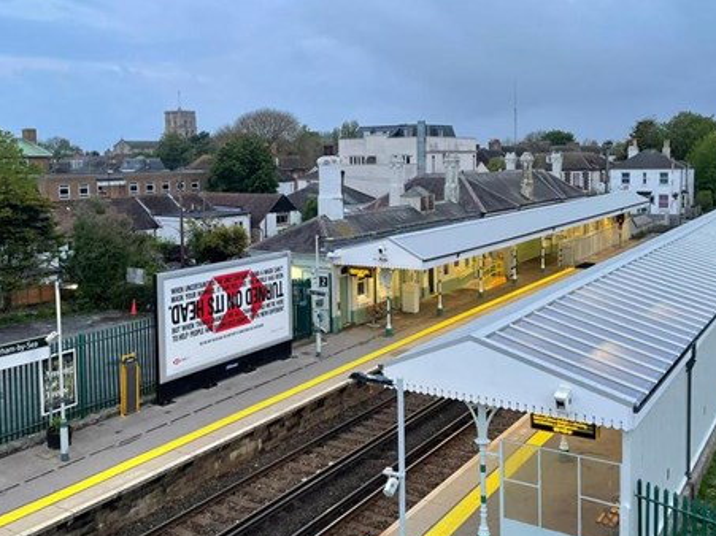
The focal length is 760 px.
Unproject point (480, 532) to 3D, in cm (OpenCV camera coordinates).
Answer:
(158, 340, 1001)

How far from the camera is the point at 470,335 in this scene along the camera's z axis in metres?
9.42

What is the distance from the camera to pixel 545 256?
39.6 m

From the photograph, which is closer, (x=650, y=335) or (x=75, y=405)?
(x=650, y=335)

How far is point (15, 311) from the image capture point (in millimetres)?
34694

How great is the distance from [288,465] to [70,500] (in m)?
4.13

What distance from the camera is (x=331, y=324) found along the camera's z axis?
77.3 feet

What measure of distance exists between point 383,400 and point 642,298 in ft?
25.3

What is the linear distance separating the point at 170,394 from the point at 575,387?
10759mm

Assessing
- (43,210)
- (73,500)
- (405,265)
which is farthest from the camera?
(43,210)

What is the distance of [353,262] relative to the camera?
2352 cm

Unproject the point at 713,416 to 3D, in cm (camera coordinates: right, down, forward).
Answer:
(653, 272, 1402)

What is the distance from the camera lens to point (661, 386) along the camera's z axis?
9093 mm

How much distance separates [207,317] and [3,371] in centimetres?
453

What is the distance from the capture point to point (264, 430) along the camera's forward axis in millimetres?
15674

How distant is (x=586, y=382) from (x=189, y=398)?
10.9 m

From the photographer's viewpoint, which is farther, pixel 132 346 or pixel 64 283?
pixel 64 283

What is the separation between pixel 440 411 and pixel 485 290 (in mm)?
13282

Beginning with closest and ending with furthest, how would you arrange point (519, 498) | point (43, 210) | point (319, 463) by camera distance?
point (519, 498)
point (319, 463)
point (43, 210)

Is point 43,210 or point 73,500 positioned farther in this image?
point 43,210

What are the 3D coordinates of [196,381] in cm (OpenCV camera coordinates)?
(-367, 257, 1765)

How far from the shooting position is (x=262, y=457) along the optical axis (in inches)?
609

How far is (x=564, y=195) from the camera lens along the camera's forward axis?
159 ft
